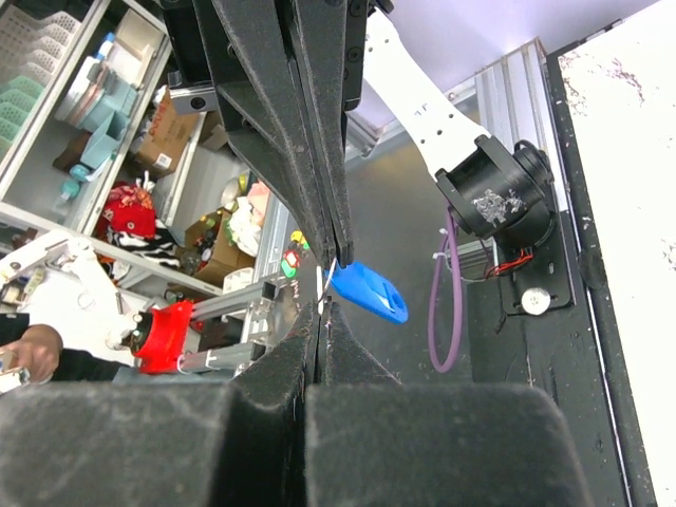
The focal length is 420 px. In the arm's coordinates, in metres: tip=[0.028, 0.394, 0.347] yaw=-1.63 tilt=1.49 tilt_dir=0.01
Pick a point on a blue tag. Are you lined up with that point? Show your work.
Blue tag: pixel (368, 293)
Going straight down, the gripper lands at: (585, 436)
Gap right in the image: about 0.015 m (as if seen from straight overhead; perspective puts the point's pixel left of the landing spot)
Gap up in the image: about 0.003 m
Image right, in the arm's axes = (cos(yaw), sin(yaw)) = (cos(-1.63), sin(-1.63)) = (-0.059, -0.998)
Image up, in the arm's axes = (-sin(yaw), cos(yaw)) = (0.998, -0.059)
Move = gap right * image right + gap up * image up = 0.015 * (-0.059, -0.998) + 0.003 * (0.998, -0.059) = (0.002, -0.015) m
Goal = tip + move = (0.028, 0.394) + (0.002, -0.015) = (0.030, 0.379) m
Length of the move = sqrt(0.002^2 + (-0.015)^2) = 0.015 m
Lined up (within 0.02 m)? 0.015 < 0.02, so yes
